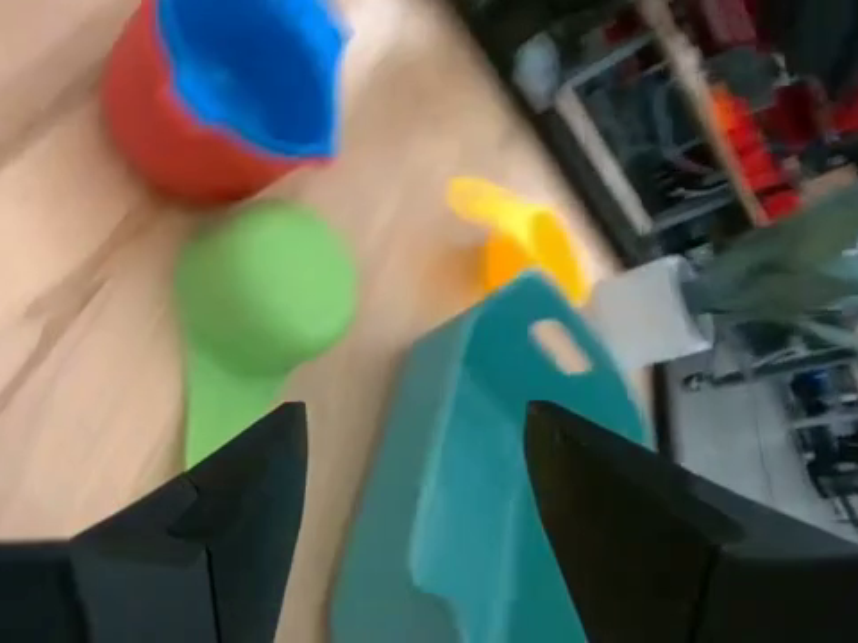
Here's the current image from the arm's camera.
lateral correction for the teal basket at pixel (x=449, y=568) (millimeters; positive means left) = -34
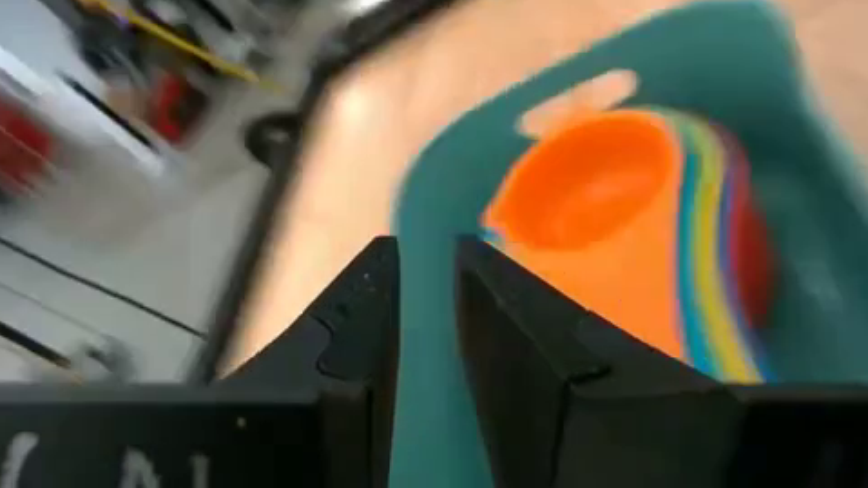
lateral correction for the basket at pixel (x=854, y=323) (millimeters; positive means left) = -136
